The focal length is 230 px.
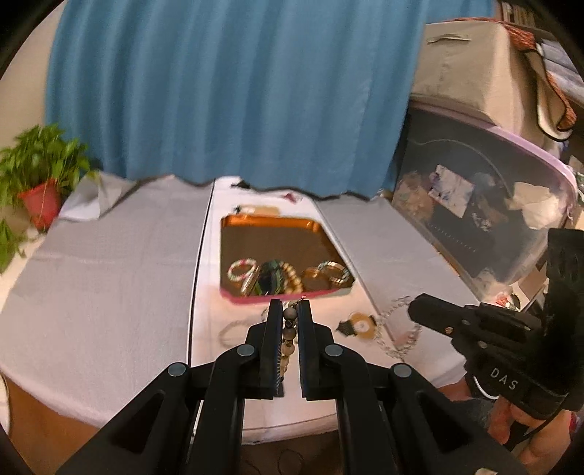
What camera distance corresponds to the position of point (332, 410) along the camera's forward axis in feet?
0.761

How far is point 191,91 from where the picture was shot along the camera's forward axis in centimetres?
48.2

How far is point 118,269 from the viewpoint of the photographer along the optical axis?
0.343m

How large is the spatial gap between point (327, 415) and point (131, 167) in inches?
30.76

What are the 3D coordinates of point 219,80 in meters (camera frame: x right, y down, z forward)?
(-0.200, -0.472, 0.479)

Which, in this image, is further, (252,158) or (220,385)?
(252,158)

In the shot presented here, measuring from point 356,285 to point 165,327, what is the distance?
1.168 feet

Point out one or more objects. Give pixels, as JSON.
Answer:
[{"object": "dark bead bracelet", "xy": [288, 330]}]

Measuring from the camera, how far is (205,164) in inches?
24.54

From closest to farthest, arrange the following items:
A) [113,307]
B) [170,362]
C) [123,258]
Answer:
[170,362] < [113,307] < [123,258]

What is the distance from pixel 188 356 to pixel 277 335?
24.3 cm

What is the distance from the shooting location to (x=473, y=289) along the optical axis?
0.472 m

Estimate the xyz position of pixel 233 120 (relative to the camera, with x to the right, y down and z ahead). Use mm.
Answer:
(-174, -392, 593)

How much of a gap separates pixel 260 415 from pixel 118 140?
2.562 feet

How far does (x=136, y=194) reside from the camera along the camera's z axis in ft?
1.892

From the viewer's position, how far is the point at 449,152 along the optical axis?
0.513 meters

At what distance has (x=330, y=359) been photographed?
7.4cm

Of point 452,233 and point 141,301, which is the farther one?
point 452,233
